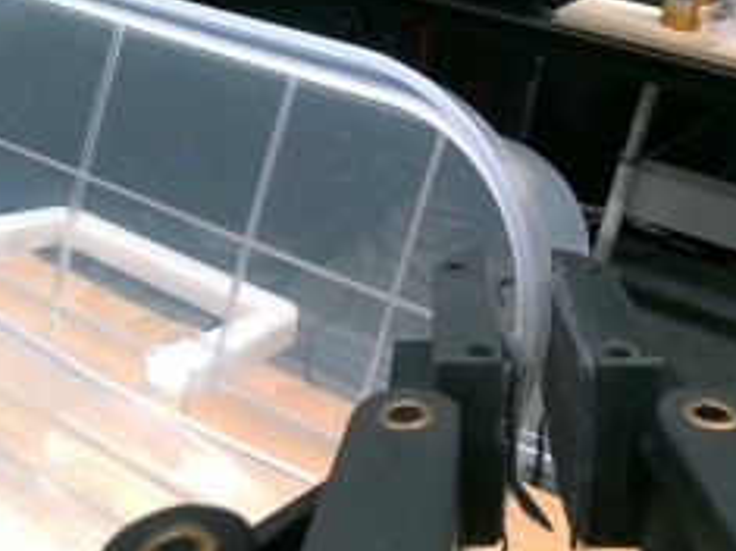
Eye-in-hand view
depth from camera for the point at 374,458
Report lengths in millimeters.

About 65 mm from the camera.

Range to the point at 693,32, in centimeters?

Roughly 97.5 cm from the viewpoint.

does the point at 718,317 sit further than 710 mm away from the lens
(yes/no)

yes

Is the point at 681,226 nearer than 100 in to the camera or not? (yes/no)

yes

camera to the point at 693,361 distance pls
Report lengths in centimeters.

Close to 147.0 cm.

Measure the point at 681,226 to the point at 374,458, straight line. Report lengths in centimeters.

It comes to 157.3 cm.

